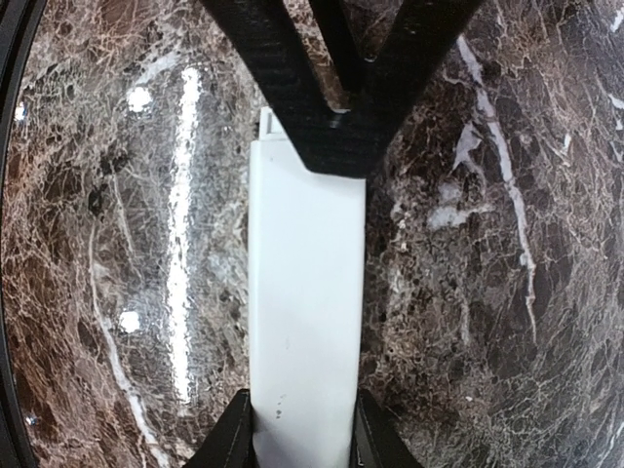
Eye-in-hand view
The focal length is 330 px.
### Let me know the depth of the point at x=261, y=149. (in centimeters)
8.3 cm

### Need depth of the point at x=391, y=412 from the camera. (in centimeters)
11.3 cm

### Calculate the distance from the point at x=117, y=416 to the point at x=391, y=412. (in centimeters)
11.4 cm

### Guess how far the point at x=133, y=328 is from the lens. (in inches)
4.5 in

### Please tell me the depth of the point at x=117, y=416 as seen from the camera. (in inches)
4.5 in

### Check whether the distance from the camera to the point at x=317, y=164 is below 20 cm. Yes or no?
yes

